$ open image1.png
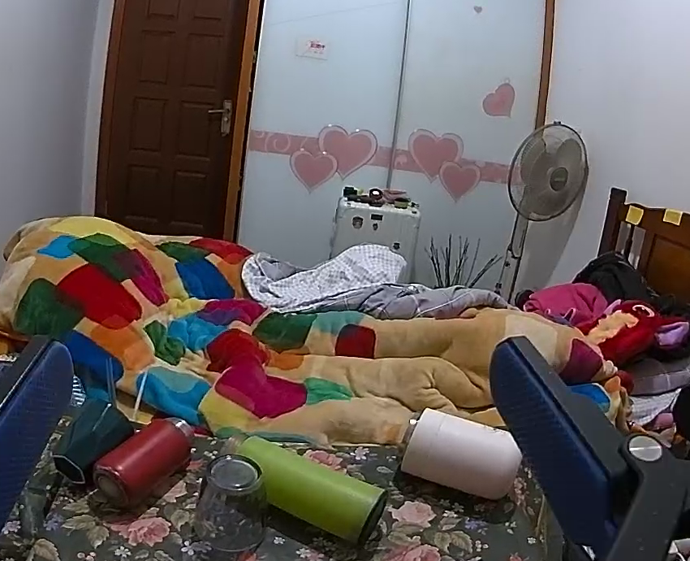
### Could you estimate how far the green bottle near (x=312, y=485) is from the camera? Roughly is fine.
0.5 meters

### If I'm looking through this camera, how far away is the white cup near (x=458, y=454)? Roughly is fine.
0.5 meters

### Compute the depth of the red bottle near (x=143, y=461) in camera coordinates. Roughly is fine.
0.5 meters

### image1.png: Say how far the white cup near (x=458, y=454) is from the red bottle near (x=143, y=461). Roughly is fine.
0.3 meters

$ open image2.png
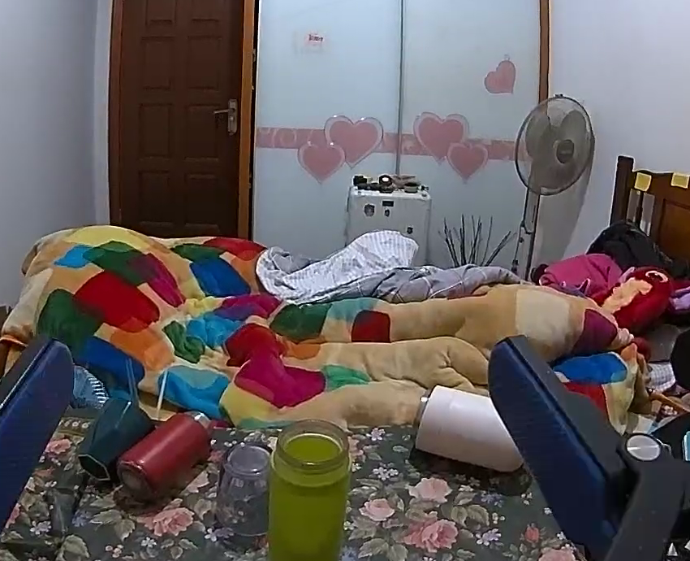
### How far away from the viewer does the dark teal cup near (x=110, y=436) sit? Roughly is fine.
0.5 meters

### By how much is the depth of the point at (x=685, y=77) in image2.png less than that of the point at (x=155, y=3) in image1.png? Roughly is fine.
1.2 meters

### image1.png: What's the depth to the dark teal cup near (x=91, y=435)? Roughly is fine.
0.5 meters

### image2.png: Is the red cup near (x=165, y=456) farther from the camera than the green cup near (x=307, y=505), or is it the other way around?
The red cup

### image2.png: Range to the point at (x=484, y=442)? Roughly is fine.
0.5 meters

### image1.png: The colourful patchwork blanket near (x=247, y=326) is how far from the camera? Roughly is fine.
1.0 meters

